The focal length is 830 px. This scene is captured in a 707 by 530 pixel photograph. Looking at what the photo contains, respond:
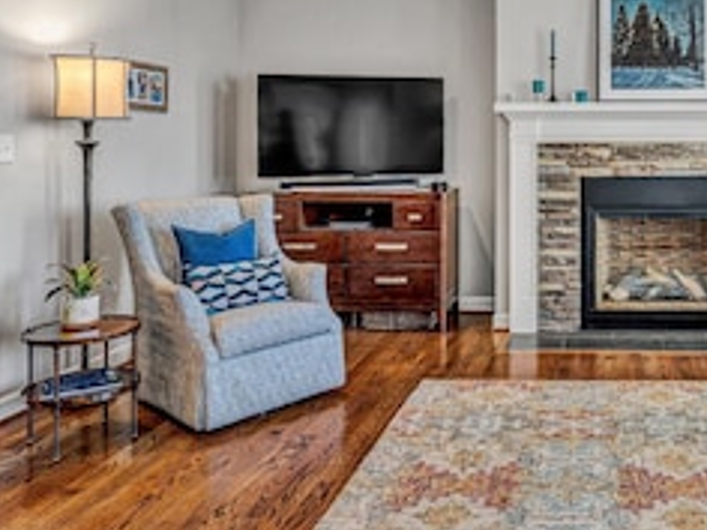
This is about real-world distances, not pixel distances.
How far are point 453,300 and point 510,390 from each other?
176cm

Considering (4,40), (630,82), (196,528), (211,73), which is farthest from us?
(211,73)

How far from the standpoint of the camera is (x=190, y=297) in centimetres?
382

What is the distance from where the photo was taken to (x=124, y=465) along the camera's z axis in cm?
357

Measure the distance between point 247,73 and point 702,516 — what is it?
4.46m

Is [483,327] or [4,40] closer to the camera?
[4,40]

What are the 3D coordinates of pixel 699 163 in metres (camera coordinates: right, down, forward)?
(2.11, -0.60, 4.75)

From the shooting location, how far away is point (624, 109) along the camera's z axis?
4.75 meters

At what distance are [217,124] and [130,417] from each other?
237 centimetres

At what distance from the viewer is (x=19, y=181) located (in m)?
4.13

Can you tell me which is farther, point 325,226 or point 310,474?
point 325,226

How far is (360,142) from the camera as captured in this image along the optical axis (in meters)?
5.63

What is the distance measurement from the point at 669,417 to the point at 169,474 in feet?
6.44

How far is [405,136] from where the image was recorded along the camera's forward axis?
5.59 meters

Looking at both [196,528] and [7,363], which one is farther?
[7,363]

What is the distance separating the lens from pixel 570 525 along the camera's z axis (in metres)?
2.66

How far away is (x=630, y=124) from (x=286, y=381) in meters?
2.50

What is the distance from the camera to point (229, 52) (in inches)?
233

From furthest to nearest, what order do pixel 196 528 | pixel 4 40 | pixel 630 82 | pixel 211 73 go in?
pixel 211 73, pixel 630 82, pixel 4 40, pixel 196 528

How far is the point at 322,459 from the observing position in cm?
343

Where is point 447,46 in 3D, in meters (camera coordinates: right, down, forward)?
(0.65, -1.50, 5.61)

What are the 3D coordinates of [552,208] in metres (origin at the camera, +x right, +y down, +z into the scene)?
(1.24, -0.35, 5.07)

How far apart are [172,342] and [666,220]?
2.94m
